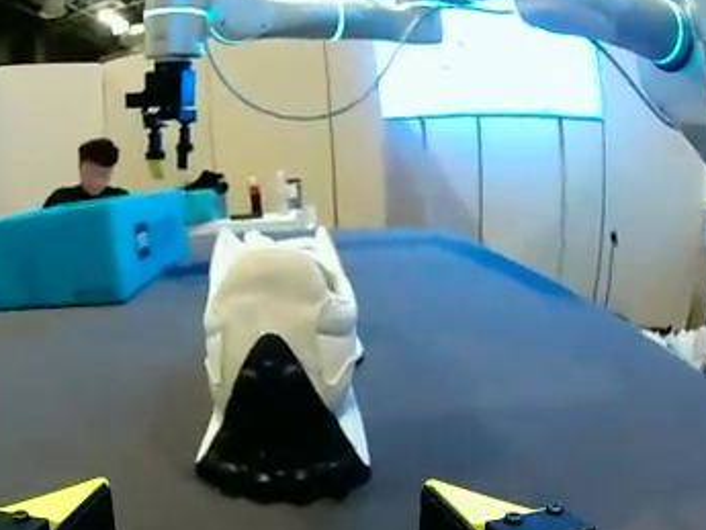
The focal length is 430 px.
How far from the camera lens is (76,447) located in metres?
0.211

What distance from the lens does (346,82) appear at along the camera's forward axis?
2276 mm

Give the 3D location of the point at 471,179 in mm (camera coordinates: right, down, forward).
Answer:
(661, -479, 2302)

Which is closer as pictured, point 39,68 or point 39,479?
point 39,479

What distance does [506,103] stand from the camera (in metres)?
1.679

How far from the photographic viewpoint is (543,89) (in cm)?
156.9

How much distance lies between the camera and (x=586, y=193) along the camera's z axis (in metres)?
2.268

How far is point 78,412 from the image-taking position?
0.251 m

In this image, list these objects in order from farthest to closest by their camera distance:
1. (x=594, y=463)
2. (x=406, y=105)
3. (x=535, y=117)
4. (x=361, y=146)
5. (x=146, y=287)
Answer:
(x=361, y=146)
(x=406, y=105)
(x=535, y=117)
(x=146, y=287)
(x=594, y=463)

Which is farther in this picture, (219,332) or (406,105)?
(406,105)

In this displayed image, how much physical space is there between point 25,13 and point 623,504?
5465mm

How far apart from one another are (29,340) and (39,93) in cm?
260.2

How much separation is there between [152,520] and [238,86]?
262.0 centimetres

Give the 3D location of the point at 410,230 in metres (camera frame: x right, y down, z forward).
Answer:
(0.160, -0.098, 1.199)

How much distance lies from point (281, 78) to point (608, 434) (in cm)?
249.4

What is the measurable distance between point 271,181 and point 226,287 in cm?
237.6

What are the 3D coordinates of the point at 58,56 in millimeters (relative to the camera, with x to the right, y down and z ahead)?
(-3177, -2578, 3717)

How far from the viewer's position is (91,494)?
8.3 cm

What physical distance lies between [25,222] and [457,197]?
214.3 centimetres

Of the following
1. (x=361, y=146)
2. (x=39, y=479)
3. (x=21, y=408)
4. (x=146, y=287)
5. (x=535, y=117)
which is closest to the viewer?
(x=39, y=479)

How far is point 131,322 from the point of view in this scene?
1.465 ft

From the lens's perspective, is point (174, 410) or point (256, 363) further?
point (174, 410)

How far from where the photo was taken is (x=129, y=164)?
257.4 cm
